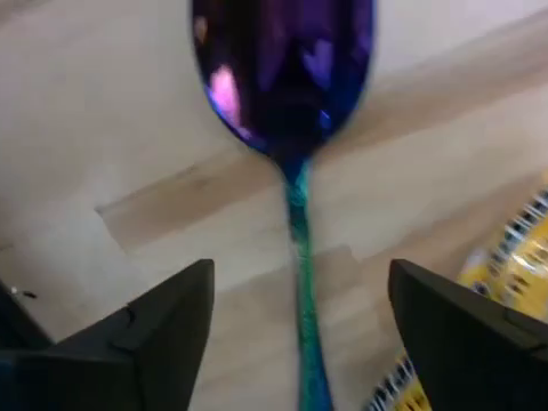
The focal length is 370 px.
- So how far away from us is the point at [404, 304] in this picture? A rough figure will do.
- approx. 4 in
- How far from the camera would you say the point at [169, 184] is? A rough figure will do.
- approx. 4 in
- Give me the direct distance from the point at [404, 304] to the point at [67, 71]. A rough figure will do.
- approx. 4 in
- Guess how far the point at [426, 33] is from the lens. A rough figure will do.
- approx. 4 in
